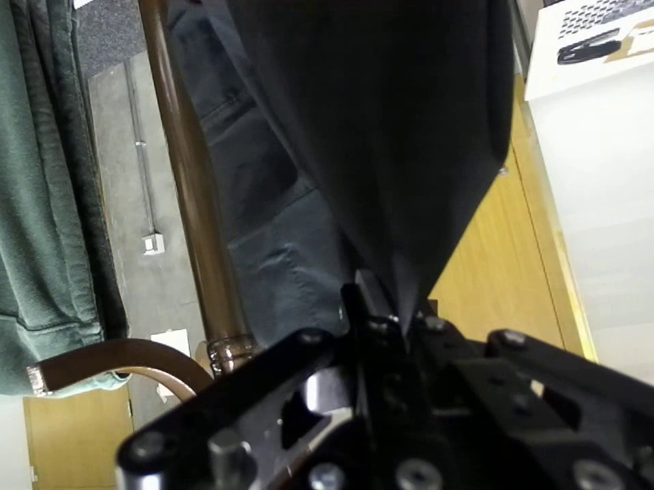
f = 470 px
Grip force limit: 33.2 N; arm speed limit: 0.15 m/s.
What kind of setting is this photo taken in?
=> It is an indoor room with a grey wall and wooden doors or panels.
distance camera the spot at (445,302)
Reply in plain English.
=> The spot at (445,302) is at a depth of 223 centimeters.
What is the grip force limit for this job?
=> The grip force limit is 33.2 N.
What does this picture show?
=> A black gripper pinches a piece of dark fabric near a brown rack with a curved hook, with dark and green fabric hanging nearby.
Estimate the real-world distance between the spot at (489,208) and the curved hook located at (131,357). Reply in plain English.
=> The distance separating the spot at (489,208) and the curved hook located at (131,357) is roughly 210 centimeters.
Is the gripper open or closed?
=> Closed on dark fabric
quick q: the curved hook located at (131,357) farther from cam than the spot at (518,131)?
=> no
